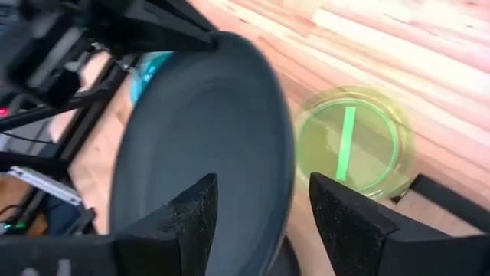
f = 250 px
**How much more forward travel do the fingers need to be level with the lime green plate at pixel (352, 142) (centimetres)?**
20.3cm

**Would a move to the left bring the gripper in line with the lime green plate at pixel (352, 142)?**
No

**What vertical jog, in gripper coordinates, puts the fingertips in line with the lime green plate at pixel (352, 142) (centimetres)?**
Down 5.9cm

